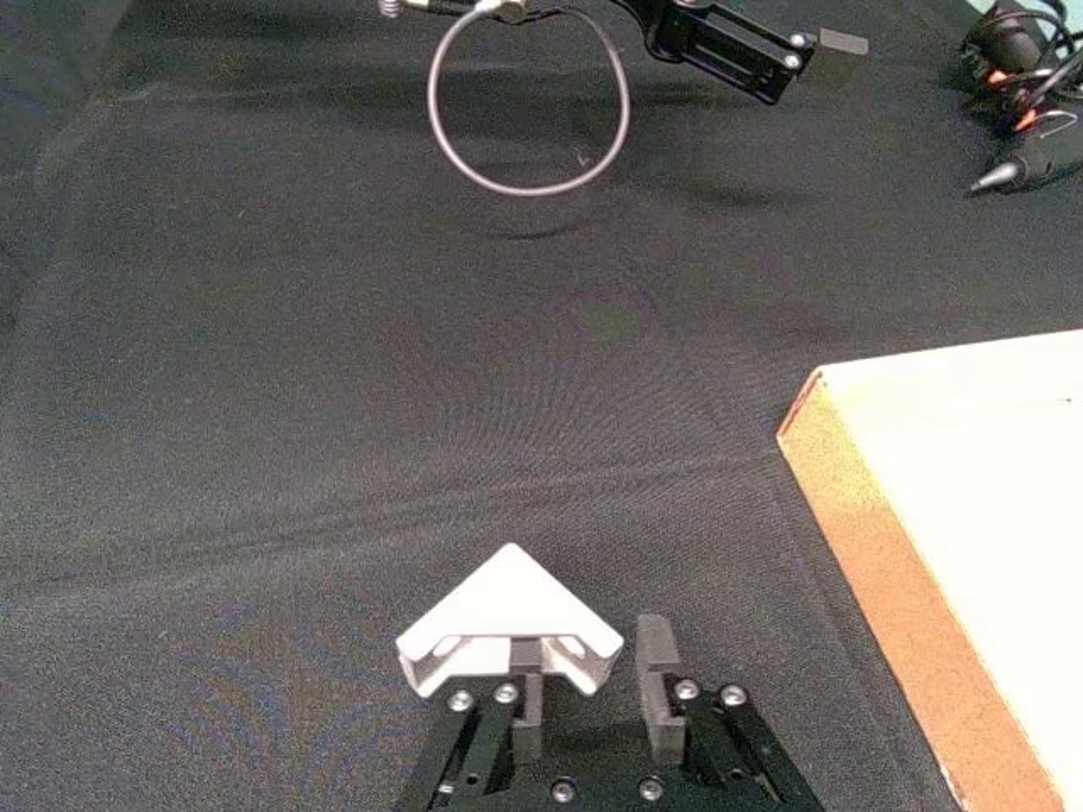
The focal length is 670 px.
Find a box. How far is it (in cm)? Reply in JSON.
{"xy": [934, 460], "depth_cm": 24.5}
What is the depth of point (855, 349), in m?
0.279
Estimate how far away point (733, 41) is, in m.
0.231
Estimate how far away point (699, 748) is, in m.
0.124
